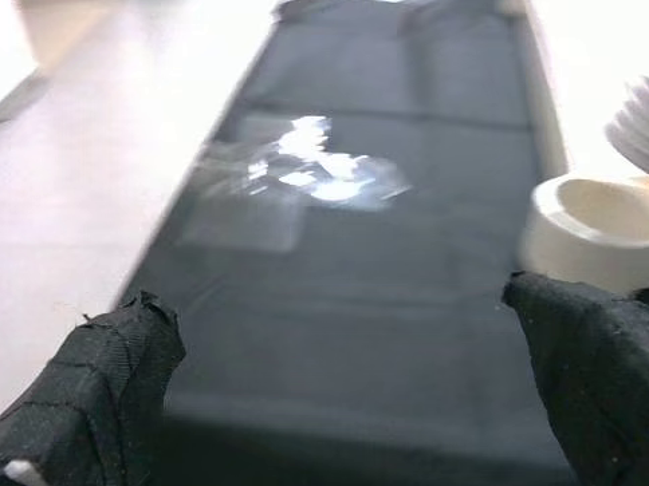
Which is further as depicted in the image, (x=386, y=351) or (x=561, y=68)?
(x=561, y=68)

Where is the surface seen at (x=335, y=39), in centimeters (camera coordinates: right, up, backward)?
(1.1, 20.4, -54.1)

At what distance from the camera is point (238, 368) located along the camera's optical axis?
0.796 ft

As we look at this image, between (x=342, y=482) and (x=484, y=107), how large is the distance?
0.331 meters

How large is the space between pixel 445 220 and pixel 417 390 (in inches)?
5.00

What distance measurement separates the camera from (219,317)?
266 mm

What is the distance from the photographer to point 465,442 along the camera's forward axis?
22.0cm

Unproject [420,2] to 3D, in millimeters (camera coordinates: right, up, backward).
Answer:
(114, 288, -646)

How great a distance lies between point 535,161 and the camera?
385mm

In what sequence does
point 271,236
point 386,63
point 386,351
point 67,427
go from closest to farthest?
point 67,427 < point 386,351 < point 271,236 < point 386,63

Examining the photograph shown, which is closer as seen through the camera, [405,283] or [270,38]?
[405,283]

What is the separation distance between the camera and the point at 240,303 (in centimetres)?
27.4

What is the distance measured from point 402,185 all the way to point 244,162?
0.109 metres

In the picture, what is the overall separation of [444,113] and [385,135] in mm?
63

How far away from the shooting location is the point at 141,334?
8.3cm

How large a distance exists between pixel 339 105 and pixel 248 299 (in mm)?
222

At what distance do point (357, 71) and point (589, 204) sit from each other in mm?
268

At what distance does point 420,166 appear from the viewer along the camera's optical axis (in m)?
0.376

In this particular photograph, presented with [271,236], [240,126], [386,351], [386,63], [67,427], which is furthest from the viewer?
[386,63]

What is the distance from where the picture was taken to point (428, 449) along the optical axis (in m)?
0.219

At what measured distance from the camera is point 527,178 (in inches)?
14.50

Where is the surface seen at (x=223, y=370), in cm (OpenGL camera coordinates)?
(-4.6, -5.8, -24.2)

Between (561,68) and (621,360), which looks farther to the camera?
(561,68)
